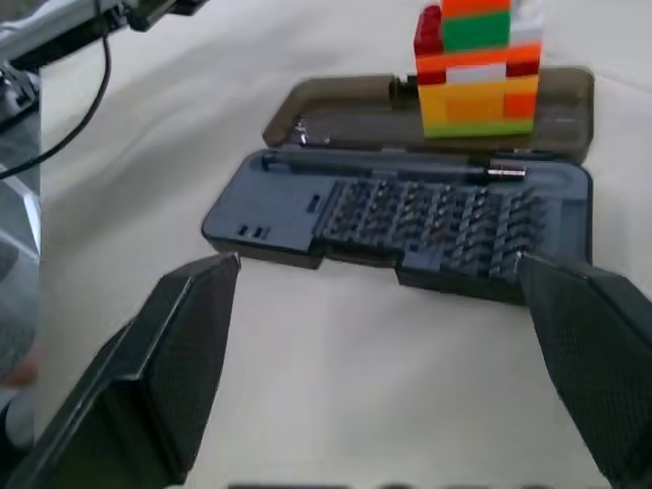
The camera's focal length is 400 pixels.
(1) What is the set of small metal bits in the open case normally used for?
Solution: The bits fit into a screwdriver handle to tighten or loosen different kinds of screws.
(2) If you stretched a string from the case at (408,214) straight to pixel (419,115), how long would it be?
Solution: 103 mm.
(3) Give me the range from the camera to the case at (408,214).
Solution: 213 mm.
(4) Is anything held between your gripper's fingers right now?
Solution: No, your gripper is open and isn't holding anything.
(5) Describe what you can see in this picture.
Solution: Between two open black gripper fingers, an open dark case with rows of screwdriver bits lies on a white surface, with a stack of colorful toy bricks at its back and part of some equipment with a black cable at the left.
